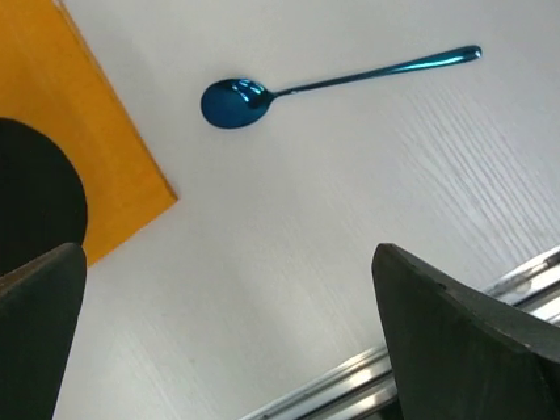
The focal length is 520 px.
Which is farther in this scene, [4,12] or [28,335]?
[4,12]

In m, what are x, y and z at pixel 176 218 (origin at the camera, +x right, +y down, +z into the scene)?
(-0.086, 0.007, 0.423)

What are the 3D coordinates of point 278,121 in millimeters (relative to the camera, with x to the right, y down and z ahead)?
(-2, -70, 403)

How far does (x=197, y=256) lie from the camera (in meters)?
0.422

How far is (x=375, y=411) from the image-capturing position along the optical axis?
398 mm

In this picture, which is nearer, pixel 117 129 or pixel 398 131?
pixel 398 131

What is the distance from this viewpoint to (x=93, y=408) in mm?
448

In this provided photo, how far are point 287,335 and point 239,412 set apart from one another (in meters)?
0.078

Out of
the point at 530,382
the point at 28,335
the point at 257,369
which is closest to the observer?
the point at 530,382

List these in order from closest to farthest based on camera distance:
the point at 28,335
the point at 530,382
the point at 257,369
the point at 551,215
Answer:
the point at 530,382
the point at 28,335
the point at 551,215
the point at 257,369

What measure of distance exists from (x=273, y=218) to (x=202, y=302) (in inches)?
3.62

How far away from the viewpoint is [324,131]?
39.8 cm

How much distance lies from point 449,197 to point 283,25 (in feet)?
0.596

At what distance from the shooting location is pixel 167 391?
0.435 m

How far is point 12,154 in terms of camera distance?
17.50 inches

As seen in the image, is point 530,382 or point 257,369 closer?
point 530,382

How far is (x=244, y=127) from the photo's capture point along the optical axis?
408 millimetres

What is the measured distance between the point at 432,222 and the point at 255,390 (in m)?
0.193

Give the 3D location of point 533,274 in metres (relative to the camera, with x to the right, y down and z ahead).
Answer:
(0.179, 0.046, 0.381)

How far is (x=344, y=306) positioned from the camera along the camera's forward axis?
40.4 cm

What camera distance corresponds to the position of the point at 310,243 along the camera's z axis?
0.405m

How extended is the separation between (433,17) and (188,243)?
0.258 m

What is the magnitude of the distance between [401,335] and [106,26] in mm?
394
